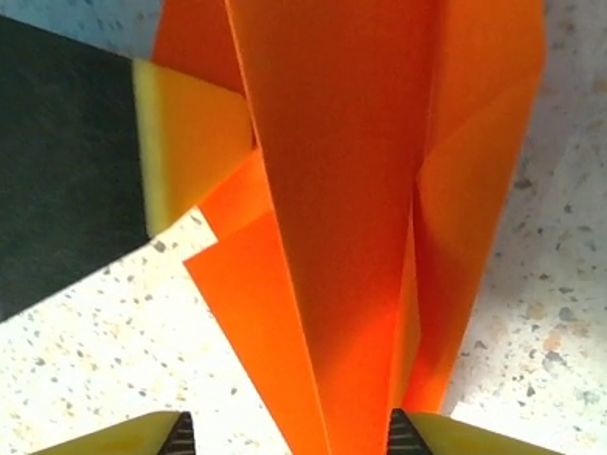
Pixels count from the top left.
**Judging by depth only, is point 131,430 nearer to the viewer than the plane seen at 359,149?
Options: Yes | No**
Yes

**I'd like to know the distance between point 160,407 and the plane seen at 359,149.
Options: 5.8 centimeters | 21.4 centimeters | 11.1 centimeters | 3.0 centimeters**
11.1 centimeters

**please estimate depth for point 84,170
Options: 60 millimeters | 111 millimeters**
111 millimeters

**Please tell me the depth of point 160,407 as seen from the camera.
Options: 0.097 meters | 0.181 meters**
0.181 meters

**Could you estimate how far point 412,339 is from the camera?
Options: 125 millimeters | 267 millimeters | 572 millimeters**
125 millimeters

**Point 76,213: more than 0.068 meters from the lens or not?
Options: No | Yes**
Yes

